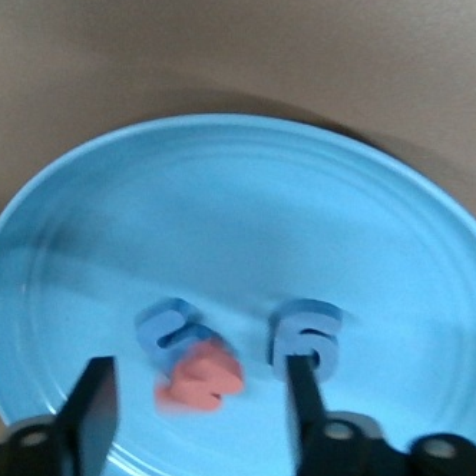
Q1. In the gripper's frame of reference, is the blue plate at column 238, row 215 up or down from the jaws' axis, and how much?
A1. up: 0.044 meters

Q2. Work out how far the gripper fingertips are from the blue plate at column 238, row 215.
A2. 0.055 meters

